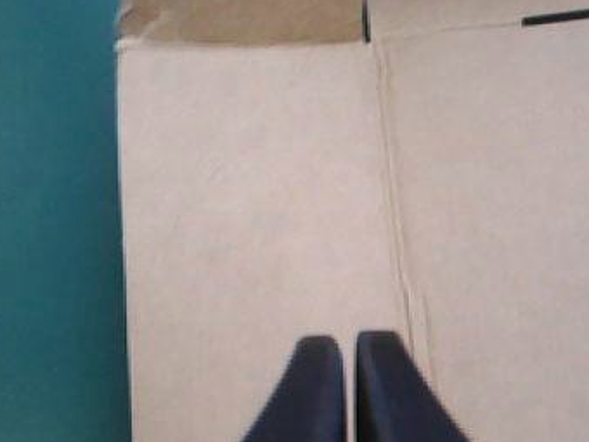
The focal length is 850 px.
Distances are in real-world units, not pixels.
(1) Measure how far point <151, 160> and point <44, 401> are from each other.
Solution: 9.9 cm
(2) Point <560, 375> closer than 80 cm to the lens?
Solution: yes
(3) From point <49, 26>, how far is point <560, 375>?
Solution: 25.3 cm
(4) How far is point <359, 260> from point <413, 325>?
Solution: 3.2 cm
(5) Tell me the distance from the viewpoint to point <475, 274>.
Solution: 33.6 cm
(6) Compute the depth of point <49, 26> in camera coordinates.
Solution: 36.8 cm
